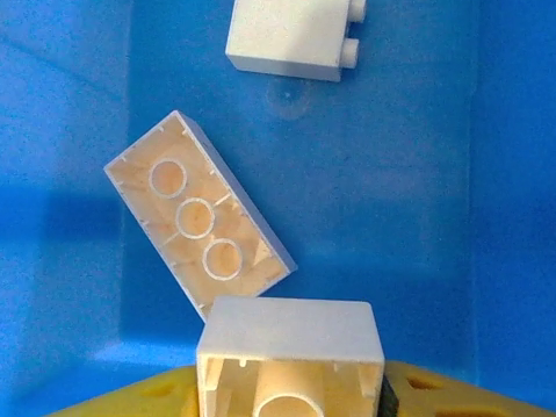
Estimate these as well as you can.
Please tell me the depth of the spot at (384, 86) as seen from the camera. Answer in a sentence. In this image, the depth of the spot at (384, 86) is roughly 15.8 cm.
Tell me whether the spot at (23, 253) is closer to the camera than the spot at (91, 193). yes
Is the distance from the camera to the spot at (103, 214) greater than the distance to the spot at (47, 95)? yes
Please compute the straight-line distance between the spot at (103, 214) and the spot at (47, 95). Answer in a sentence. The straight-line distance between the spot at (103, 214) and the spot at (47, 95) is 4.5 cm.
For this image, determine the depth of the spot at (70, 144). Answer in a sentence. The spot at (70, 144) is at a depth of 15.1 cm.
